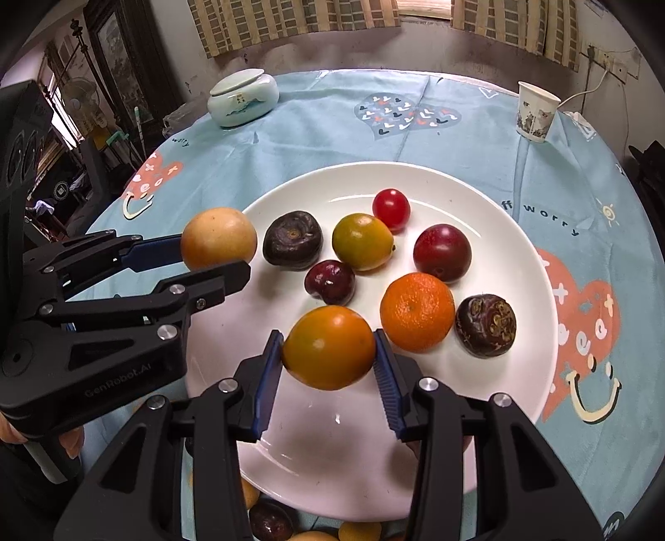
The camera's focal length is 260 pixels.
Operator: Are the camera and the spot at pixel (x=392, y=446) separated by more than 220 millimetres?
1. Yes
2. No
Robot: 2
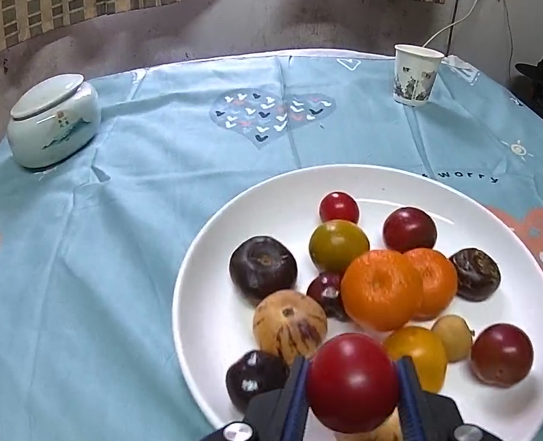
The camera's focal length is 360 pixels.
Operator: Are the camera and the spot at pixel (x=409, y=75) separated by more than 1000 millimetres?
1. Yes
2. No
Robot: 2
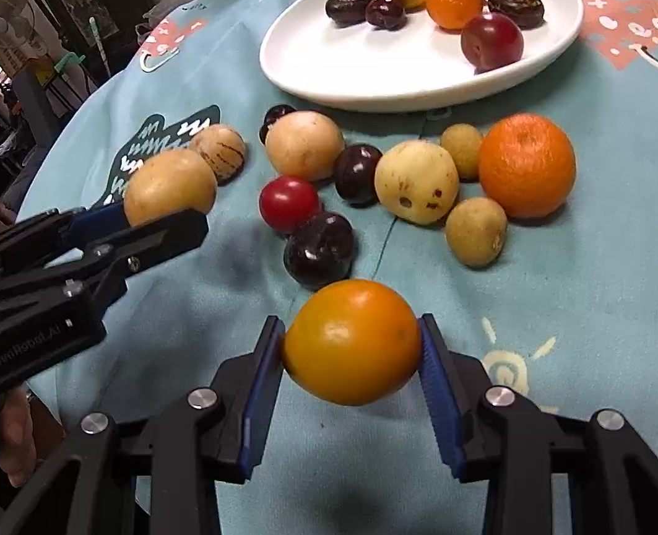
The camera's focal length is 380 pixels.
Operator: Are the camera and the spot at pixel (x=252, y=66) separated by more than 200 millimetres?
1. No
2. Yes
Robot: 2
